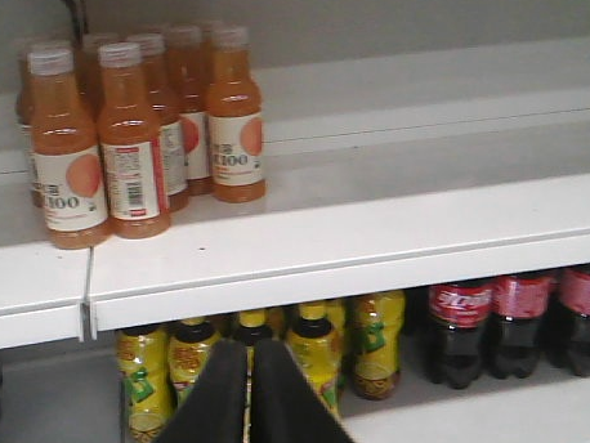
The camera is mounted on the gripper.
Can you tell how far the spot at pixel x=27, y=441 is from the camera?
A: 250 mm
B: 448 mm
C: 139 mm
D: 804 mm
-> D
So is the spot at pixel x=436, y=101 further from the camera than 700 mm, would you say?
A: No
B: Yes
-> B
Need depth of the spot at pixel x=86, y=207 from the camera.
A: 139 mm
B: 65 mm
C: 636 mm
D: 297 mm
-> C
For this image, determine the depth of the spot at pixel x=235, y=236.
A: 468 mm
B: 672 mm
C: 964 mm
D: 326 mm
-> B
